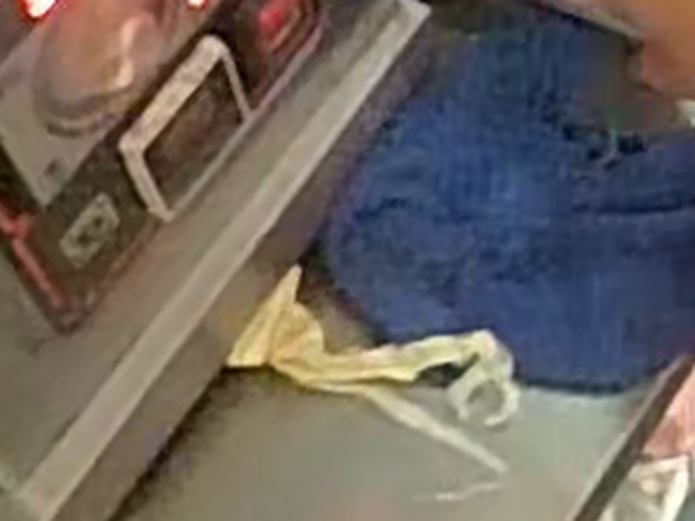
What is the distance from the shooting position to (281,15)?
65.0cm

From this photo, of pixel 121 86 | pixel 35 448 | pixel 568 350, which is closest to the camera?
pixel 121 86

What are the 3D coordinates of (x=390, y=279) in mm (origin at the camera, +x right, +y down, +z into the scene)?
(17, 7, 738)

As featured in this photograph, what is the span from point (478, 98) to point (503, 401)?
0.440 ft

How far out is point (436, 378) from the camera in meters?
0.74

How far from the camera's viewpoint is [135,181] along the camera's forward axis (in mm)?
618

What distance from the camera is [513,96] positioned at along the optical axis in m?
0.78

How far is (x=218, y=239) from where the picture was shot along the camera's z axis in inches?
27.26

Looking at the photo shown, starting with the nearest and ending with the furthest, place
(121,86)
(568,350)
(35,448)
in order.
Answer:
(121,86) < (35,448) < (568,350)

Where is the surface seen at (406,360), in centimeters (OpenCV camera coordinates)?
(2.3, 4.0, 73.7)

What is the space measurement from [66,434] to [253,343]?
9.6 centimetres

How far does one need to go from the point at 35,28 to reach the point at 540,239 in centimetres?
28.3

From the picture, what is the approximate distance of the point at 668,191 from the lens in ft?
2.45

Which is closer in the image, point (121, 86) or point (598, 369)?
point (121, 86)

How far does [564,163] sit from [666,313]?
7.7 cm

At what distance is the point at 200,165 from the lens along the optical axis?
64.8 centimetres

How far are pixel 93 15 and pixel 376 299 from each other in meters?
0.24

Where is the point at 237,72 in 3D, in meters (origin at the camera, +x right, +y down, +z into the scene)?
(-0.038, -0.064, 0.645)

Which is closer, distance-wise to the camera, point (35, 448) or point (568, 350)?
point (35, 448)

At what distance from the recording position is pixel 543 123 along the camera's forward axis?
77.1cm

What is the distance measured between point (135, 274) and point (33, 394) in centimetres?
5.4

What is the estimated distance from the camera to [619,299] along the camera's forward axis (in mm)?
731
